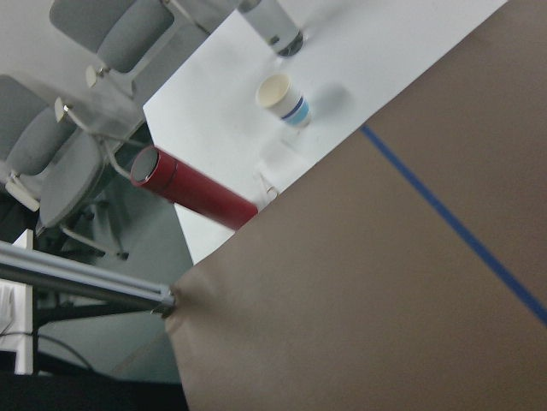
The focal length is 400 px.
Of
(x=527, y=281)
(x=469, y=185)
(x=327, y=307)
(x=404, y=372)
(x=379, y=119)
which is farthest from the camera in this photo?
(x=379, y=119)

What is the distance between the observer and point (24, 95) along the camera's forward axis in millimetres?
1705

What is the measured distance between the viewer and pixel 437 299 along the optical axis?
372 mm

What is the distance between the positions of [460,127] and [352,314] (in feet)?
0.75

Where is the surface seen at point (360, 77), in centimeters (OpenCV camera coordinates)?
(14.2, -21.4, 65.4)

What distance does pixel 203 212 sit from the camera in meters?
0.57

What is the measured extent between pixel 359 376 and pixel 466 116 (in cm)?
29.0

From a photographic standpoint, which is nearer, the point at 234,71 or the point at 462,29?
the point at 462,29

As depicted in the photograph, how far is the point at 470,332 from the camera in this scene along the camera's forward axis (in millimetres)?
347

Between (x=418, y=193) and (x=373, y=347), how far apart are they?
0.538 ft

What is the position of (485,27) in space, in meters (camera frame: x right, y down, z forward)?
(0.244, -0.207, 0.455)

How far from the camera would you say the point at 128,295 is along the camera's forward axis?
0.54m

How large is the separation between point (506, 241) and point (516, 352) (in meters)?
0.09

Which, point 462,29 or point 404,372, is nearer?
point 404,372

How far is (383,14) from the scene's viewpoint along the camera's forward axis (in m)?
0.67

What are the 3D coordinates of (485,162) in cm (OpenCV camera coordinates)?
(20.8, -4.5, 39.2)

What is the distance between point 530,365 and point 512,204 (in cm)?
13.8

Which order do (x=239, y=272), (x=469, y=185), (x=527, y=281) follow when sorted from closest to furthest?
(x=527, y=281) < (x=469, y=185) < (x=239, y=272)

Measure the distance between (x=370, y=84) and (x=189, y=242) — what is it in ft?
1.33

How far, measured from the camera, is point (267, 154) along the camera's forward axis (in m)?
0.71

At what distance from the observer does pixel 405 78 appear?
22.38 inches

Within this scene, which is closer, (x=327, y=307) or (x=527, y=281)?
(x=527, y=281)

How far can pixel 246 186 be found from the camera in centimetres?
69.8
